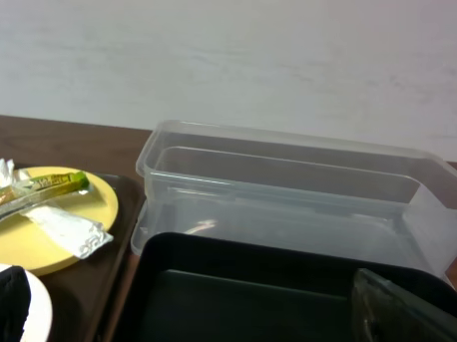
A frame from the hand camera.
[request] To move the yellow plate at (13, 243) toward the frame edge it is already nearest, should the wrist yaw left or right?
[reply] right
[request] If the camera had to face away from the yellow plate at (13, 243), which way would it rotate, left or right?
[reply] right
